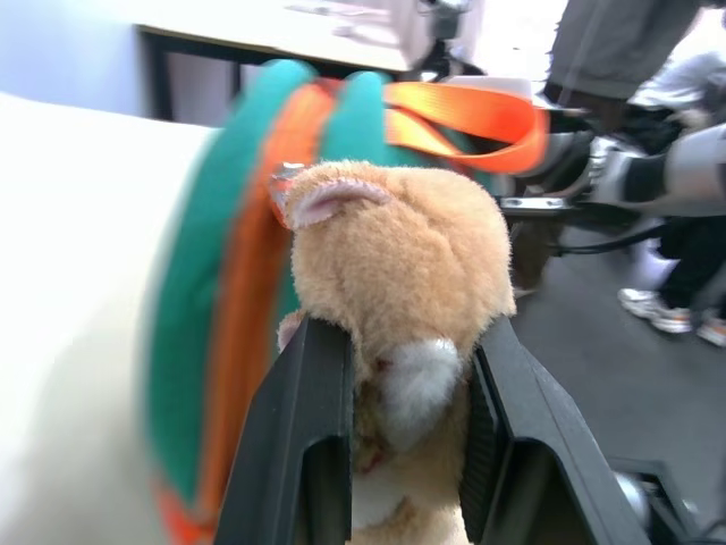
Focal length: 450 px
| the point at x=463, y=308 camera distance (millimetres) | 73 |
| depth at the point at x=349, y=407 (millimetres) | 63 |
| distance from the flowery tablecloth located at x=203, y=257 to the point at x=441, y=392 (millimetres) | not found |
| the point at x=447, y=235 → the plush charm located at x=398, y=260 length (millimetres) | 11 |
